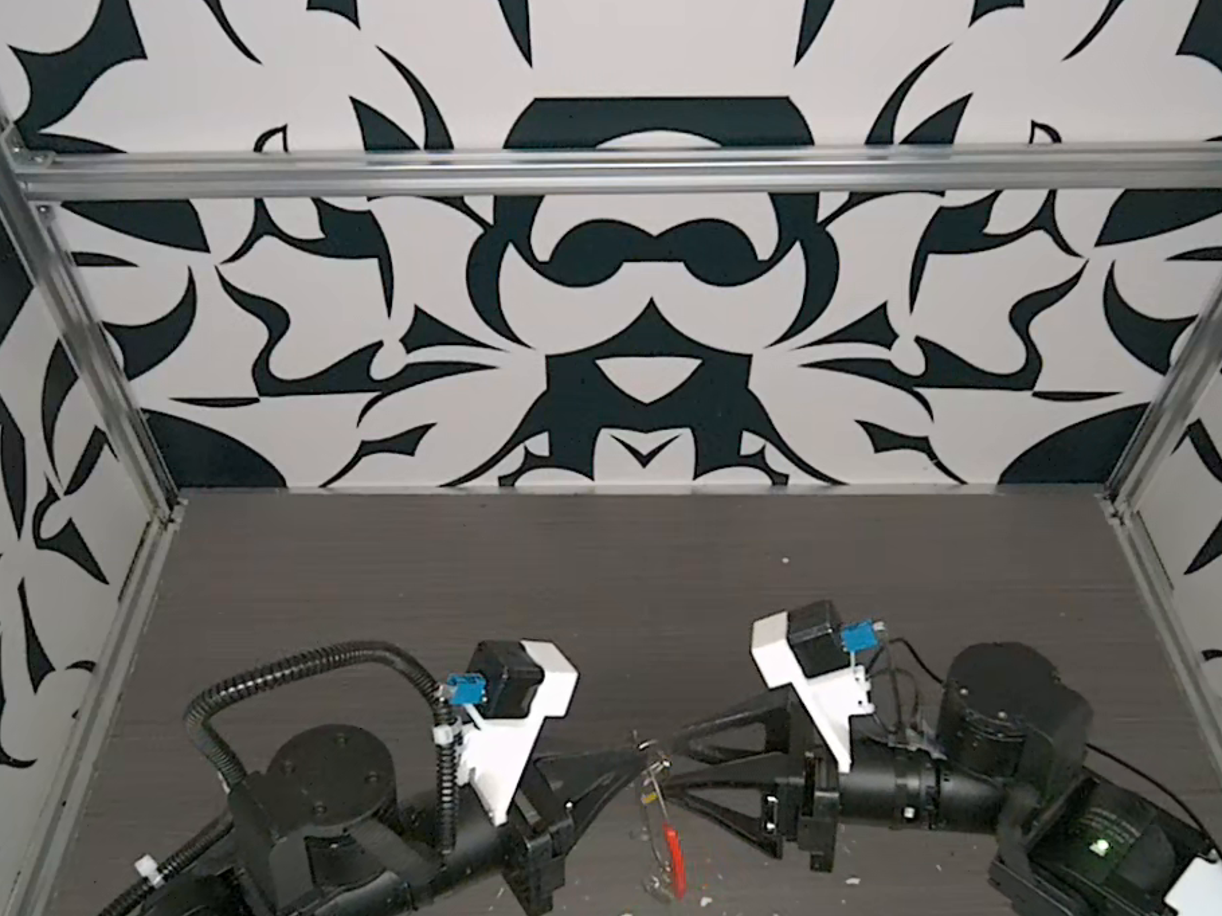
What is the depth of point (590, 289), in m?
1.075
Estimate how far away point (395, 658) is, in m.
0.467
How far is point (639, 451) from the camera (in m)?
1.237
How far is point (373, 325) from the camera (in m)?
1.101
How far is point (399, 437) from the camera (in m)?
1.215
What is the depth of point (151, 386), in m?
1.154
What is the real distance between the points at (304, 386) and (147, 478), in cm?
23.7
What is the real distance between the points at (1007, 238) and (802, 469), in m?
0.348
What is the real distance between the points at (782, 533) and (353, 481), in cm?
53.6
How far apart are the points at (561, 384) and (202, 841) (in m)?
0.765
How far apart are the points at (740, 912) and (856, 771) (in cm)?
37.7
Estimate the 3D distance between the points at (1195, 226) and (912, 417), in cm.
33.3
